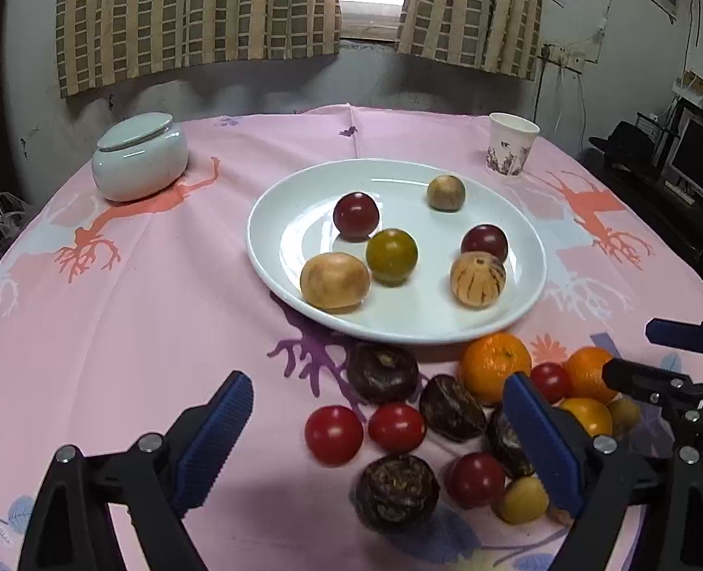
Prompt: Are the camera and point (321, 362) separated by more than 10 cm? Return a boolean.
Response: true

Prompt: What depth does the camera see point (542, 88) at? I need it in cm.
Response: 93.1

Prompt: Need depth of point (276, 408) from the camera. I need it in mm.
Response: 188

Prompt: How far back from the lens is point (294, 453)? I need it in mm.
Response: 169

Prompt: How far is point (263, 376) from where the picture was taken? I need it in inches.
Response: 8.0

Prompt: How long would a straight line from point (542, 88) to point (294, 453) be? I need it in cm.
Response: 132.2

